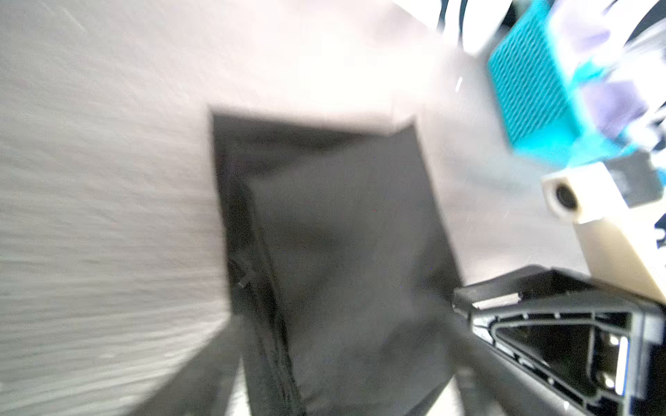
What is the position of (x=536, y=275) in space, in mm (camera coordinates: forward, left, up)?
(183, -153, -56)

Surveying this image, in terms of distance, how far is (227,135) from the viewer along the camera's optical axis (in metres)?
0.18

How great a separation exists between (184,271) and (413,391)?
17.8cm

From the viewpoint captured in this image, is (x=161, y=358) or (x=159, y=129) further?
(x=159, y=129)

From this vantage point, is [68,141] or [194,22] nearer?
[68,141]

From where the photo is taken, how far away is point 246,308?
15.4 cm

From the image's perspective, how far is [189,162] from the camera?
0.16 m

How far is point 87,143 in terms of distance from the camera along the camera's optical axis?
0.446ft

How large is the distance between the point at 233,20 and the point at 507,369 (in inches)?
10.93

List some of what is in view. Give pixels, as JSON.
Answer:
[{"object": "skirt", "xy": [342, 252]}]

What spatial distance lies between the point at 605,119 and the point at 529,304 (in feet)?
2.04

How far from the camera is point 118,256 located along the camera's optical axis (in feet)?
0.43

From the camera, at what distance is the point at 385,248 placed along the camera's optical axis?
0.18 m

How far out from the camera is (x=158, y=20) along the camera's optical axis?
0.17 meters

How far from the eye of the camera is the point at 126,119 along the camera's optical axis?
0.15 metres

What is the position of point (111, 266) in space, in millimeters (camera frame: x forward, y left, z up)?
(128, 127, -35)

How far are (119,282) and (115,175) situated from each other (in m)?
0.06

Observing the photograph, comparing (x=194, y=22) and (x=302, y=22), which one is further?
(x=302, y=22)
